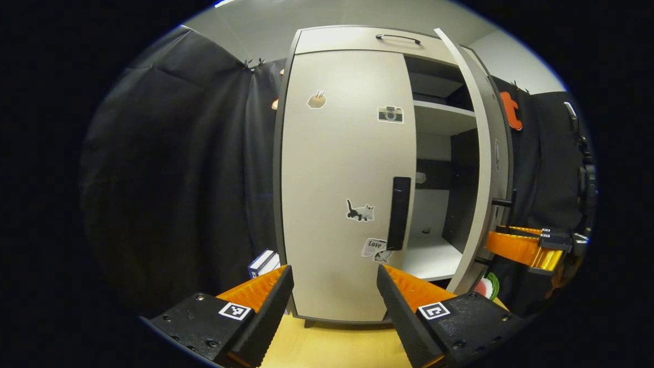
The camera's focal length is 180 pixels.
What's the z-distance of the surface at [389, 106] from the camera?
Options: 51.0 centimetres | 28.4 centimetres | 91.5 centimetres
28.4 centimetres

From where the camera is, is the surface at [259, 168] the more distant one compared to the surface at [312, 267]?
Options: Yes | No
Yes

Work out how far the surface at [207, 175] is from the camera's viewpoint.
Options: 61.9 centimetres | 93.3 centimetres | 140.6 centimetres | 41.1 centimetres
61.9 centimetres

distance camera the surface at [221, 122]
Options: 65.5 centimetres | 24.9 centimetres | 40.4 centimetres
65.5 centimetres

